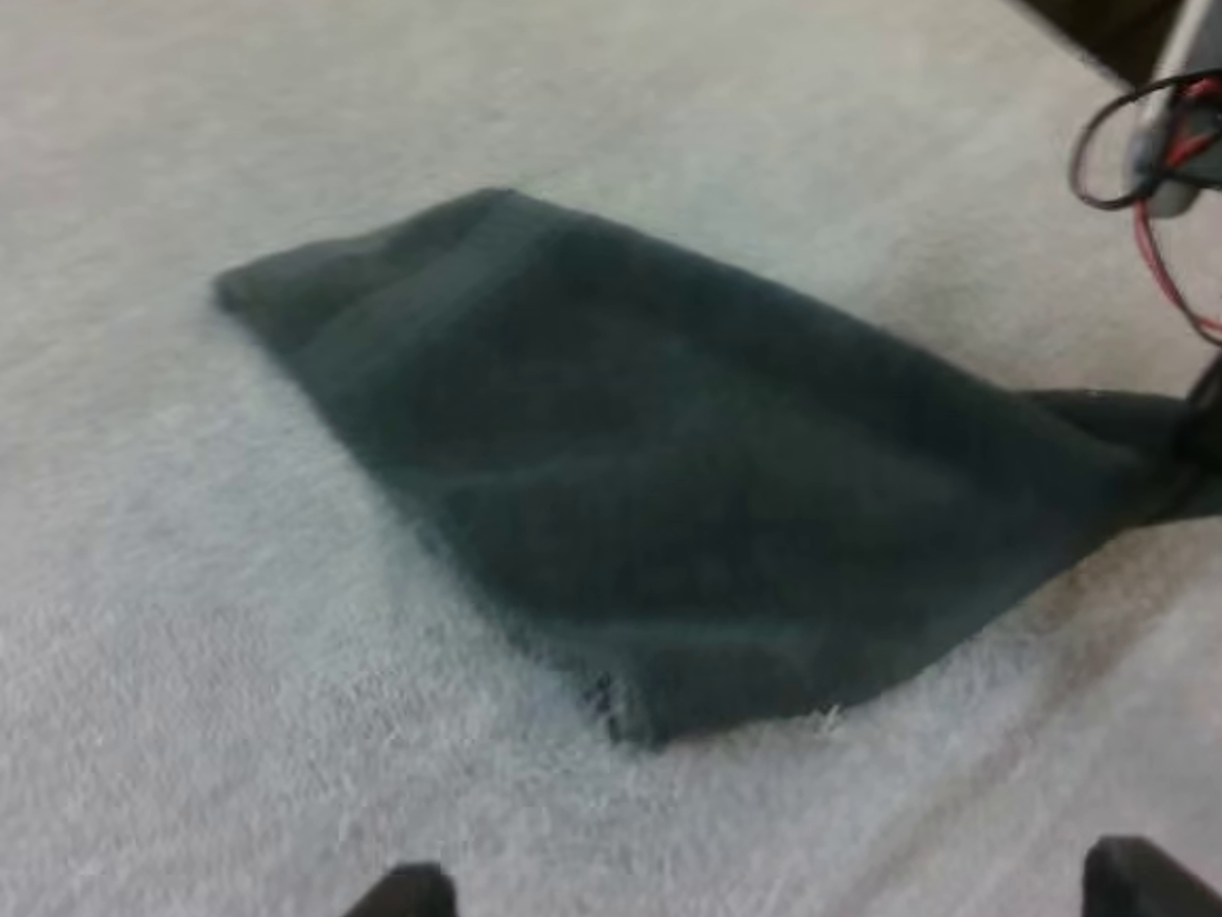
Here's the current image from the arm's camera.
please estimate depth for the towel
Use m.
0.415 m
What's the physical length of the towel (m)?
0.271 m
